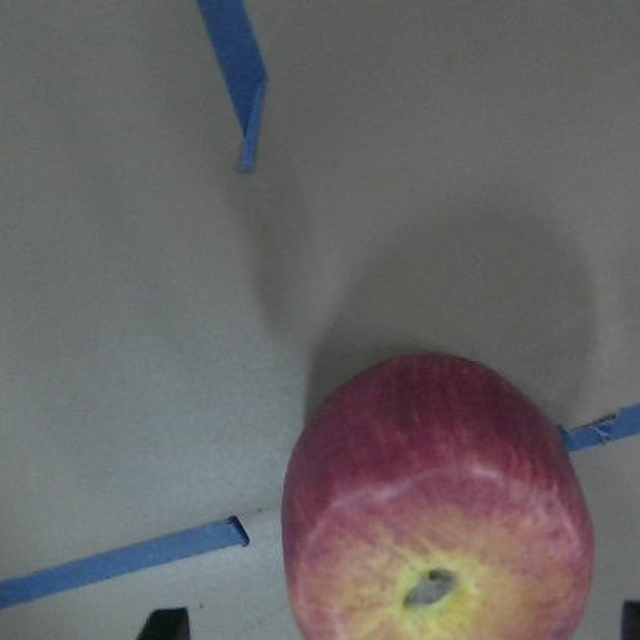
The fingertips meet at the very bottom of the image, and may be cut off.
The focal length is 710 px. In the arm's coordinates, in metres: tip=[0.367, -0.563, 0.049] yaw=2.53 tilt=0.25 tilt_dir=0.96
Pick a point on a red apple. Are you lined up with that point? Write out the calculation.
Red apple: pixel (439, 534)
Where the gripper would land: (401, 620)
Offset right in the picture ≈ 0.007 m
Offset up in the picture ≈ 0.028 m
Picture right, in the arm's axes = (cos(yaw), sin(yaw)) = (cos(2.53), sin(2.53)) = (-0.819, 0.574)
Picture up, in the arm's axes = (-sin(yaw), cos(yaw)) = (-0.574, -0.819)
Move = offset right * picture right + offset up * picture up = 0.007 * (-0.819, 0.574) + 0.028 * (-0.574, -0.819) = (-0.022, -0.019) m
Goal = tip + move = (0.367, -0.563) + (-0.022, -0.019) = (0.345, -0.582) m
Length of the move = sqrt((-0.022)^2 + (-0.019)^2) = 0.029 m
Lined up (within 0.02 m)? 0.029 >= 0.02, so no
